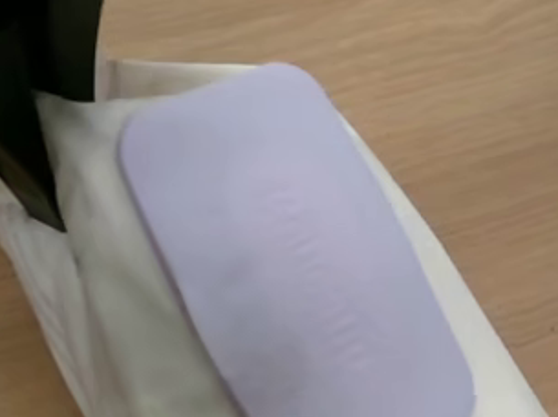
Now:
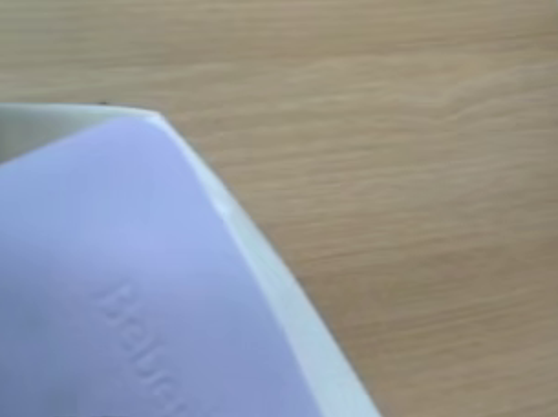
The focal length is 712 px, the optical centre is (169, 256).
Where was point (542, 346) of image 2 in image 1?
out of view
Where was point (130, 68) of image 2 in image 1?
[204, 31]
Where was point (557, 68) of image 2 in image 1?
out of view
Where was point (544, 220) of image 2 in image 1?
out of view
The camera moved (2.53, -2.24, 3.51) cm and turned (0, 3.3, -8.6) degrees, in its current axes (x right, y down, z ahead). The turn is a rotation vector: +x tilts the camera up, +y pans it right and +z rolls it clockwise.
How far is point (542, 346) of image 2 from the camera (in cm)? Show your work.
In image 1: out of view, so can't triangulate
Depth by eye ≈ 28.1 cm
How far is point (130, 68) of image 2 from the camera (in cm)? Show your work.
In image 1: (204, 31)
Lens distortion: small
Without the rotation = (204, 31) rotated by (0, -3.3, 8.6) degrees = (196, 36)
Parallax in x = 196 - 130 = 66 px
Pixels from centre = 196 - 169 = 27 px
Depth = (focal length × move right - pixels from centre × move ahead) / parallax = (712 × 2.53 - 27 × 3.51) / 66 = (1801.36 - 94.77) / 66 = 1706.59 / 66 = 25.9 cm
